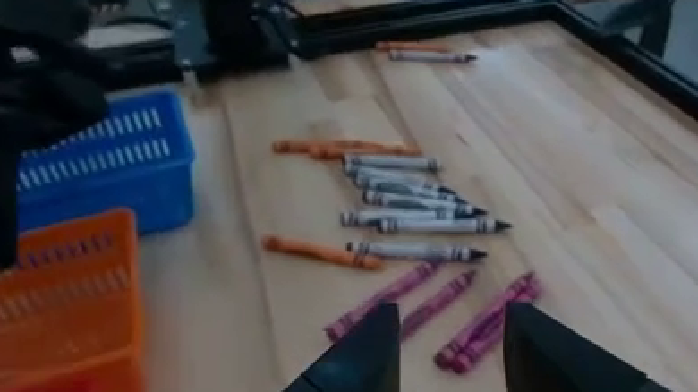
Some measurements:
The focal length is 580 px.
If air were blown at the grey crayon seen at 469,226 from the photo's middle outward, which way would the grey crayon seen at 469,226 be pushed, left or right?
right
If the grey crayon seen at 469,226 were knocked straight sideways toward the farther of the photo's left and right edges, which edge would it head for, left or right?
left
